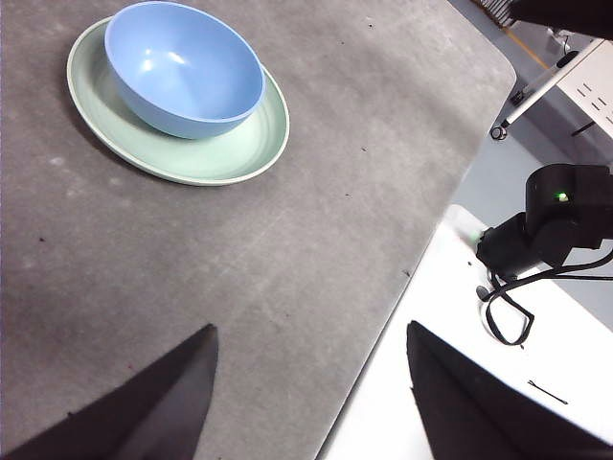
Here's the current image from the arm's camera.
- Tell me whether the blue bowl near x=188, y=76 or the green plate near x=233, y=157 is closer to the end effector's fingertips. Answer in a sentence.
- Comparing the blue bowl with the green plate, the fingertips are nearer to the green plate.
